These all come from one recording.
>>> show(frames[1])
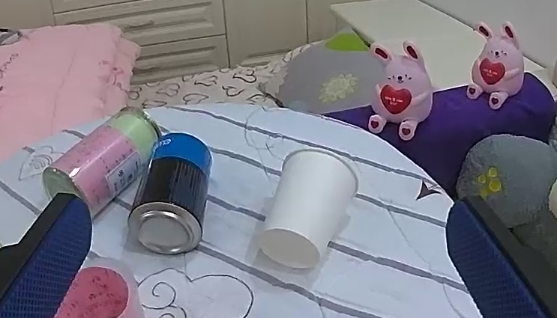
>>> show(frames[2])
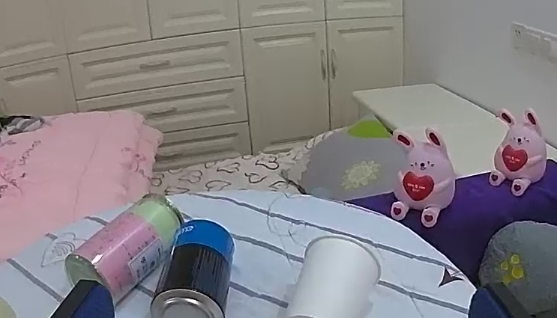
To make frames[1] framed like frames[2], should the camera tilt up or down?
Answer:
up
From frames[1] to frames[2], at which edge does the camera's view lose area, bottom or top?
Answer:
bottom
